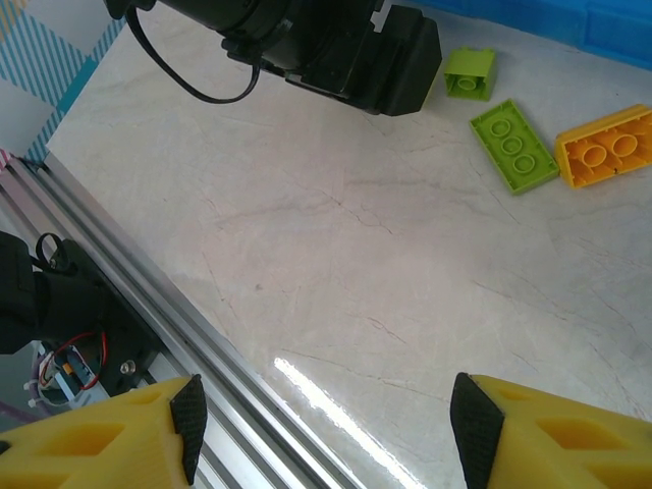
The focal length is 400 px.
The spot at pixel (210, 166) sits 399 millimetres from the camera.
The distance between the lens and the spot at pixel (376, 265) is 303 millimetres.
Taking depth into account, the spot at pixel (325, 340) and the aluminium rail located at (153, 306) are 187 millimetres apart.
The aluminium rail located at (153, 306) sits 388 millimetres from the camera.
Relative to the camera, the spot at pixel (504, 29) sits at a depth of 305 millimetres.
